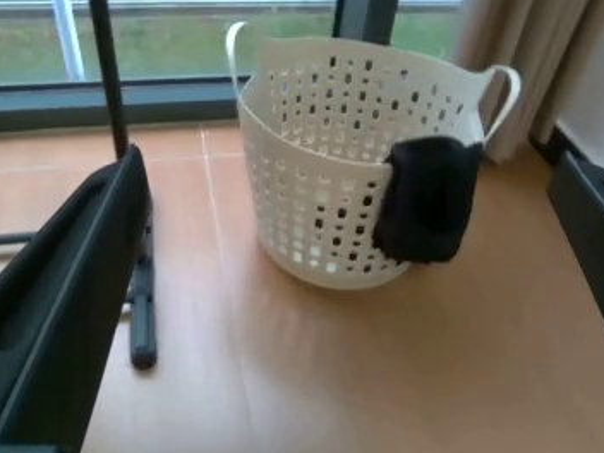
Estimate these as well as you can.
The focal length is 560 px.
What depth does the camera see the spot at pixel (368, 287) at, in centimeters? About 100.8 centimeters from the camera.
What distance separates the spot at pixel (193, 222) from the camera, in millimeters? 1066 millimeters from the camera.
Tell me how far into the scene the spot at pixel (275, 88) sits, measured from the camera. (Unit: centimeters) Approximately 111.6 centimeters.
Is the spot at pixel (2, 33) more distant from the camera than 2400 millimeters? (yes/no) no
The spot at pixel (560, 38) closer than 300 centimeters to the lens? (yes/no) yes
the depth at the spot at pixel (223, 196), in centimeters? Around 111.7 centimeters.
